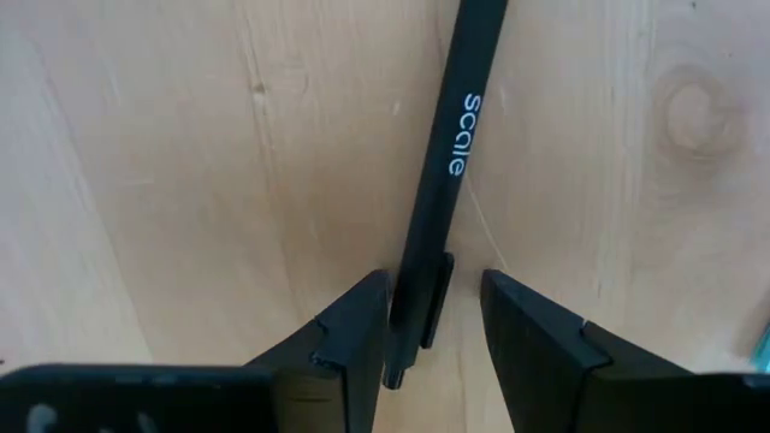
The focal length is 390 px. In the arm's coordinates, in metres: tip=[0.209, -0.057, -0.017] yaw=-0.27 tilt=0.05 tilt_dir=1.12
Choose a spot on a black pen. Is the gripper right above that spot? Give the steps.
Black pen: pixel (439, 206)
Going straight down, the gripper lands at: (424, 288)
Error right in the image ≈ 0.002 m
Error up in the image ≈ 0.026 m
Image right, in the arm's axes = (cos(yaw), sin(yaw)) = (cos(-0.27), sin(-0.27)) = (0.964, -0.267)
Image up, in the arm's axes = (-sin(yaw), cos(yaw)) = (0.267, 0.964)
Move = error right × image right + error up × image up = 0.002 × (0.964, -0.267) + 0.026 × (0.267, 0.964) = (0.009, 0.025) m
New position = tip + move = (0.209, -0.057) + (0.009, 0.025) = (0.218, -0.032) m
Distance to move = √(0.009² + 0.025²) = 0.027 m
Lined up (within 0.02 m)? 0.027 ≥ 0.02, so no
